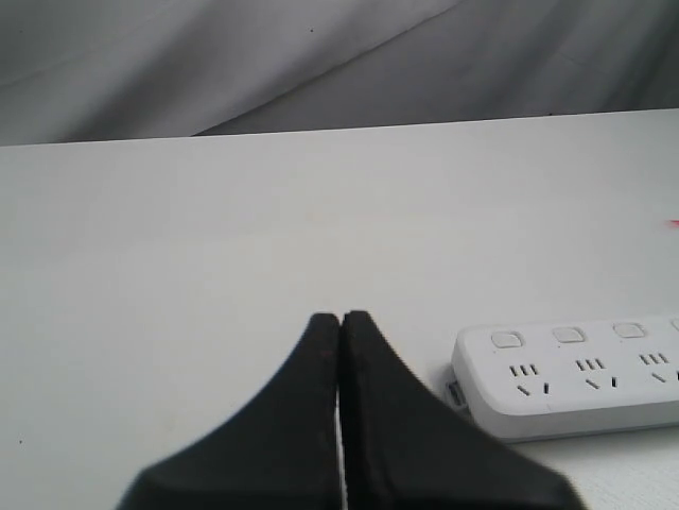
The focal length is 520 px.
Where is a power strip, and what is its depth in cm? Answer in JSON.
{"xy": [532, 381], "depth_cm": 29.2}
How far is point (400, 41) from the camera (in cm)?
88.2
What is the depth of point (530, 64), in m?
0.965
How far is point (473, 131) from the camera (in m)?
0.676
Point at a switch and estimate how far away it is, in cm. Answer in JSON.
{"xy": [503, 339], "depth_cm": 31.9}
